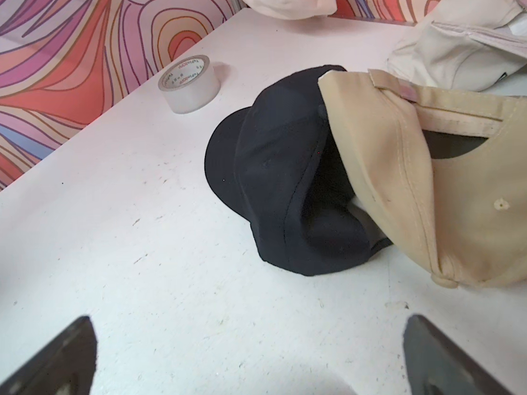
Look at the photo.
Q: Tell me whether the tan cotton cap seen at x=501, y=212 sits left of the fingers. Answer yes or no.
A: no
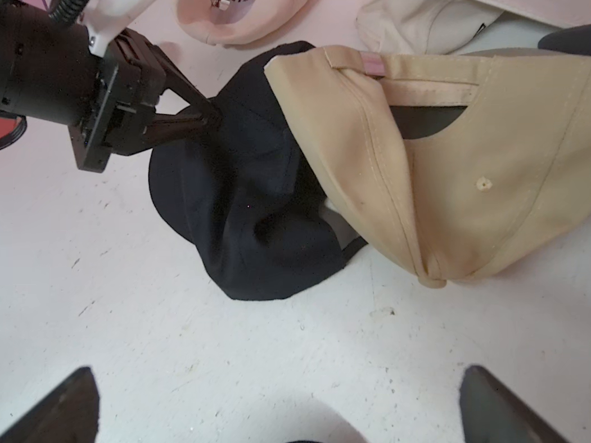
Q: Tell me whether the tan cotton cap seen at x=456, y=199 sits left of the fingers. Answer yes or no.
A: no
